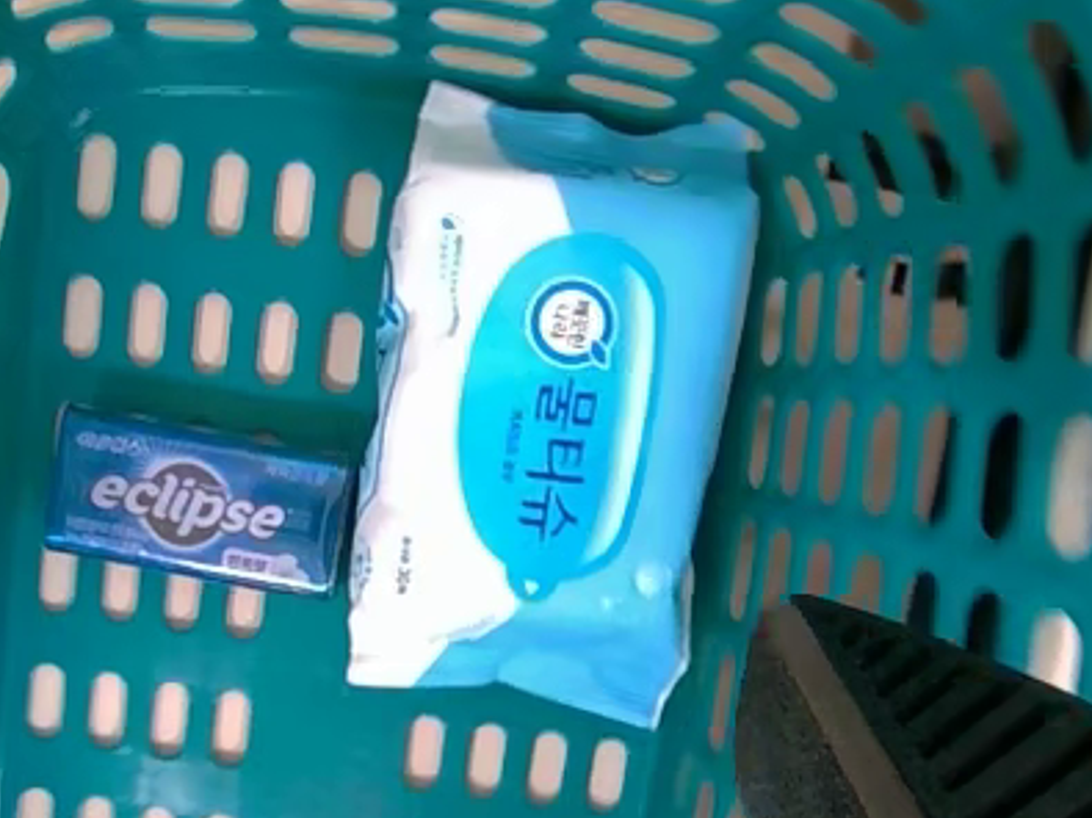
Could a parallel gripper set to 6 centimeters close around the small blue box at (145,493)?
Yes.
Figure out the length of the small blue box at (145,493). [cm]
Around 7.6 centimeters, longest side.
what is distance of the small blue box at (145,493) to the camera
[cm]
About 28.1 centimeters.
